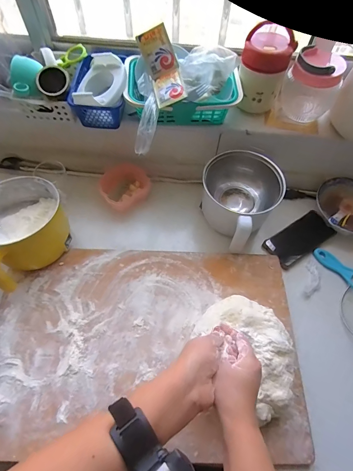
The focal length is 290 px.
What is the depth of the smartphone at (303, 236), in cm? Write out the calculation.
Edge pixels: (269, 253), (321, 216)
True size across the line of sight ≈ 14.8 cm
Size in the image = √((321 - 269)² + (253 - 216)²) = 64 px
Distance = focal length · true size / size in the image = 290 · 14.8 / 64 = 67.1 cm
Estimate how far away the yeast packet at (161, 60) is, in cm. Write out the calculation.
Edge pixels: (150, 29), (174, 103)
True size across the line of sight ≈ 14.7 cm
Size in the image = √((174 - 150)² + (103 - 29)²) = 78 px
Distance = focal length · true size / size in the image = 290 · 14.7 / 78 = 54.7 cm
